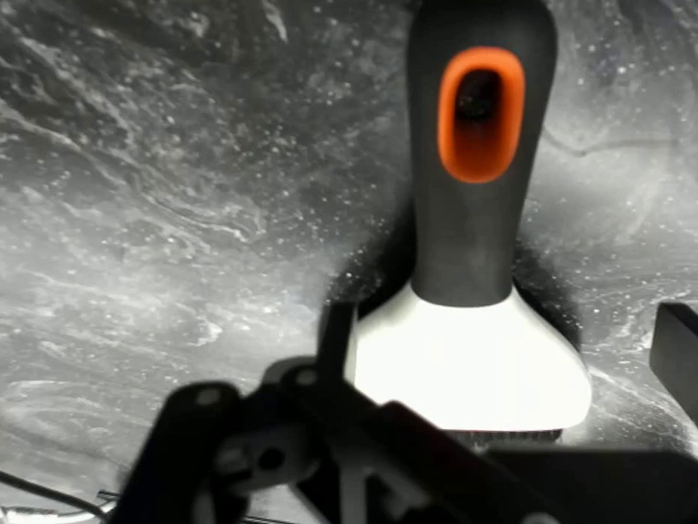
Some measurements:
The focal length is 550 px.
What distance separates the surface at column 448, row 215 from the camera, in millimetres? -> 170 mm.
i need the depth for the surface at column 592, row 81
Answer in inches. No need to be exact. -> 6 in.
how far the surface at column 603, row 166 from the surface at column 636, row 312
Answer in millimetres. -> 97 mm.
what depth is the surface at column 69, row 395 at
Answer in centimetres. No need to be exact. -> 38 cm.
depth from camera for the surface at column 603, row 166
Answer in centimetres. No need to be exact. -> 18 cm.
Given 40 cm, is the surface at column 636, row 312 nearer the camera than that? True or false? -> True.
